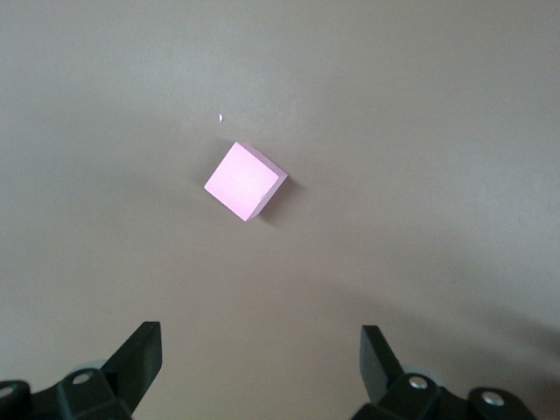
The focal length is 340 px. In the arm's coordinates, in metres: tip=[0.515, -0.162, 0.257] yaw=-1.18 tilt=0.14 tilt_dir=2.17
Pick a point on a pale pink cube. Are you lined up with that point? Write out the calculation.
Pale pink cube: pixel (246, 179)
Where the gripper would land: (304, 238)
Gap right in the image ≈ -0.056 m
Gap up in the image ≈ 0.075 m
Image right, in the arm's axes = (cos(yaw), sin(yaw)) = (cos(-1.18), sin(-1.18)) = (0.381, -0.925)
Image up, in the arm's axes = (-sin(yaw), cos(yaw)) = (0.925, 0.381)
Move = gap right × image right + gap up × image up = -0.056 × (0.381, -0.925) + 0.075 × (0.925, 0.381) = (0.048, 0.080) m
New position = tip + move = (0.515, -0.162) + (0.048, 0.080) = (0.563, -0.082) m
Distance to move = √(0.048² + 0.080²) = 0.093 m
Lined up (within 0.02 m)? 0.093 ≥ 0.02, so no
